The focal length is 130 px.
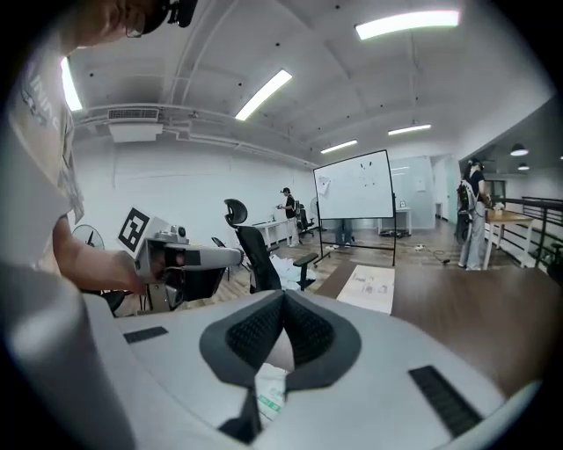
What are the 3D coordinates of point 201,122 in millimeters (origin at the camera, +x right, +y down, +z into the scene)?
(-1857, -2287, 2193)

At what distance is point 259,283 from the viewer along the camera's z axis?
3.326ft

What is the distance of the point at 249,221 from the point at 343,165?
8.558 feet

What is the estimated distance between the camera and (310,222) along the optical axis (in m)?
4.771

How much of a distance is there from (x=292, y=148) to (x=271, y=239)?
3.166 metres

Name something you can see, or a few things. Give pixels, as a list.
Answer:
- pack (271, 393)

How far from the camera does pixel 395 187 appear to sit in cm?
338.0

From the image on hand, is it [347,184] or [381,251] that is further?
[381,251]

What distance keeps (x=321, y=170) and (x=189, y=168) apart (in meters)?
2.749

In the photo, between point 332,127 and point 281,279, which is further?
point 332,127

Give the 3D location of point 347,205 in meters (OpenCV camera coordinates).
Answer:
(0.932, -0.322, 1.920)

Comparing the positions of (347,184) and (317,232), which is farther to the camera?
(317,232)

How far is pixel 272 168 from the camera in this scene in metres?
4.026

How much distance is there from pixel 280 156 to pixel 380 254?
375.4 centimetres

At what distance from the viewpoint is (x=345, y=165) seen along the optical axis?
1796 millimetres

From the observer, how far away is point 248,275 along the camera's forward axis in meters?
2.337

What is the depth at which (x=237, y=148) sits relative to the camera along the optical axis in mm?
2910

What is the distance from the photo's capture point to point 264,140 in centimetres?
338.8
